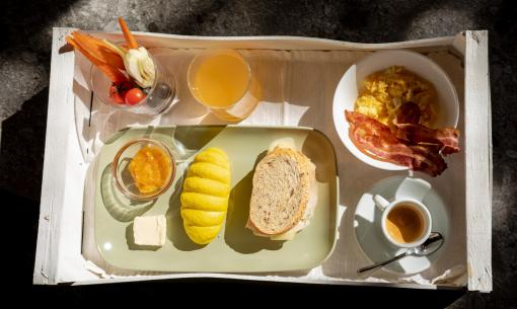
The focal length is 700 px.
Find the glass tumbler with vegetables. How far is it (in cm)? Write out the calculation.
Location: (126, 73)
Opposite edges: (72, 32), (168, 106)
Size in the image = sqrt((168 - 72)^2 + (106 - 32)^2) = 121 px
Real size ≈ 16.2 cm
Depth = focal length * real size / size in the image = 700 * 16.2 / 121 = 93.7 cm
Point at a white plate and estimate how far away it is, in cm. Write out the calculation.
Location: (382, 63)
Opposite edges: (333, 110), (448, 78)
Size in the image = sqrt((448 - 333)^2 + (110 - 78)^2) = 119 px
Real size ≈ 16.0 cm
Depth = focal length * real size / size in the image = 700 * 16.0 / 119 = 94.1 cm
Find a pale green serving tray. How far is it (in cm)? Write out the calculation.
Location: (233, 231)
Opposite edges: (95, 213), (337, 199)
Size in the image = sqrt((337 - 95)^2 + (213 - 199)^2) = 242 px
Real size ≈ 33.3 cm
Depth = focal length * real size / size in the image = 700 * 33.3 / 242 = 96.3 cm
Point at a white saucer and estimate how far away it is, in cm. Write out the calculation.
Location: (373, 224)
Opposite edges: (378, 261), (419, 178)
Size in the image = sqrt((419 - 378)^2 + (261 - 178)^2) = 93 px
Real size ≈ 12.6 cm
Depth = focal length * real size / size in the image = 700 * 12.6 / 93 = 94.8 cm
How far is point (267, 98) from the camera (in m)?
1.001
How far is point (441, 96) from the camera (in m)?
0.942
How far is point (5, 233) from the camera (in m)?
1.185
